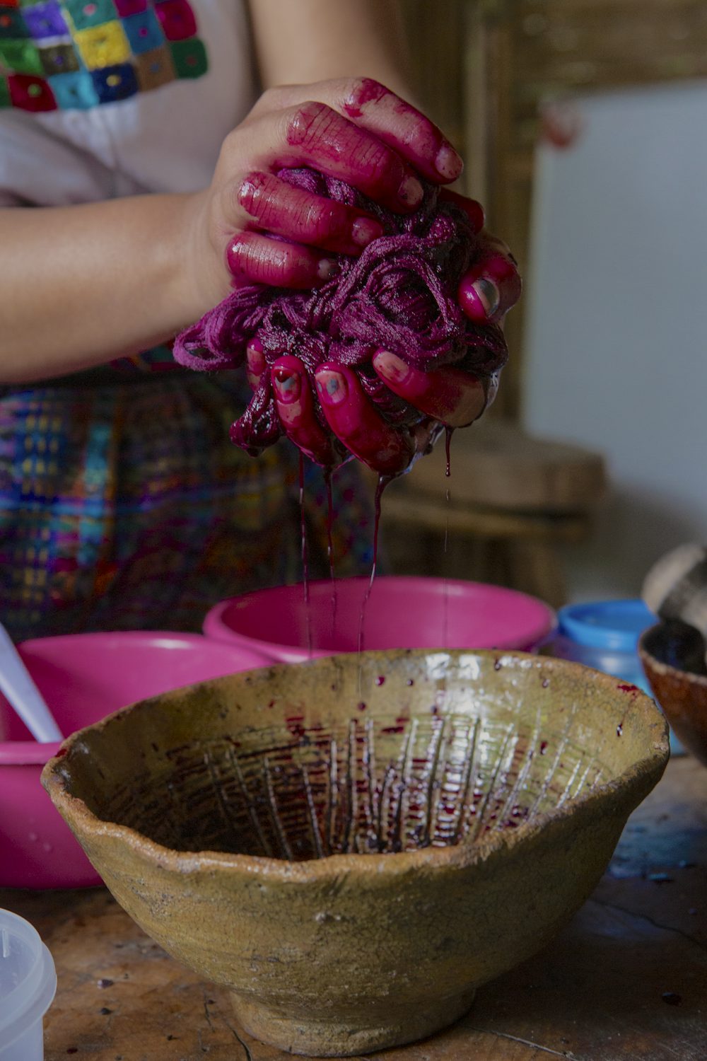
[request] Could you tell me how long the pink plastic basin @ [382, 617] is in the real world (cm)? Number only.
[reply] 24.1
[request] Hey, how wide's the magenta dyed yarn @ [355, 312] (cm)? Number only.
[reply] 14.3
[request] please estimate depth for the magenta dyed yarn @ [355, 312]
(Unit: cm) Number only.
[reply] 78.7
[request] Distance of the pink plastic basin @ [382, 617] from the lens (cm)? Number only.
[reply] 119.2
